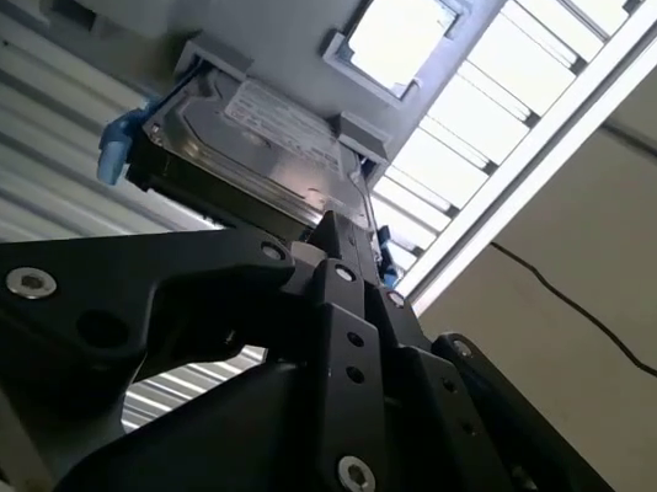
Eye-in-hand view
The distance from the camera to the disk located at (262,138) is 21.2 cm.
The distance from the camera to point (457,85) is 30.3 cm.
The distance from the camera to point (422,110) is 30.3 cm.
